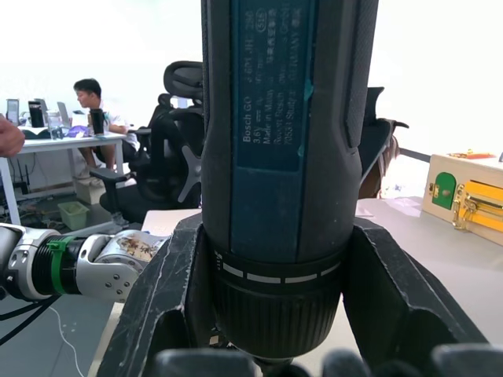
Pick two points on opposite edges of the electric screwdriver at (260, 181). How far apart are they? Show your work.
True size ~ 3.5 cm
Edge pixels: (202, 181), (359, 181)
Size in the image = 359 - 202 = 157 px
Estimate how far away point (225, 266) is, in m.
0.073
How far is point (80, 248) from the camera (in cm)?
29.6
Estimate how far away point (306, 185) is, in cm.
6.3
